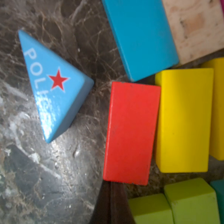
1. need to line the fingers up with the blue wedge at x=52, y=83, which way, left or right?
To line up with the blue wedge at x=52, y=83, the gripper must shift left.
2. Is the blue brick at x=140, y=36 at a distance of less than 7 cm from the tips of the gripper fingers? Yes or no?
no
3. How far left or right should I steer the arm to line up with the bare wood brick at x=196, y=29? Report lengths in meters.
The sideways correction needed to align the end effector with the bare wood brick at x=196, y=29 is 0.047 m right.
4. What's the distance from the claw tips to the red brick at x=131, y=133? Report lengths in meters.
Right now, the red brick at x=131, y=133 is 0.044 m from the gripper tips.
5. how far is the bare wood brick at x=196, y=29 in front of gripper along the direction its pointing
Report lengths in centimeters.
To be level with the bare wood brick at x=196, y=29, the gripper must still advance 2.0 cm.
